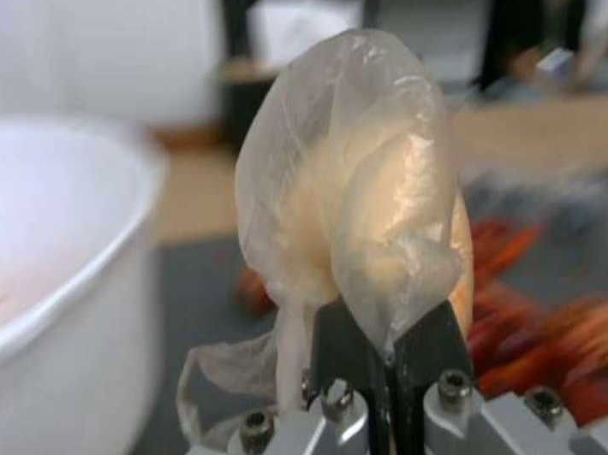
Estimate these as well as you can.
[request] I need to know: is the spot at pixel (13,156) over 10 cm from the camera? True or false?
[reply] True
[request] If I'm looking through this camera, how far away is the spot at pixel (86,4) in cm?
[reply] About 48.3 cm
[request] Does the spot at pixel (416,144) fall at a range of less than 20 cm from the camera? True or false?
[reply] True
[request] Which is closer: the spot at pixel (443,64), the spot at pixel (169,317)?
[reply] The spot at pixel (169,317)
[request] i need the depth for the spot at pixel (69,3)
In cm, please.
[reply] About 48.1 cm
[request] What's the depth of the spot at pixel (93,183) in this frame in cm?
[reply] About 27.0 cm
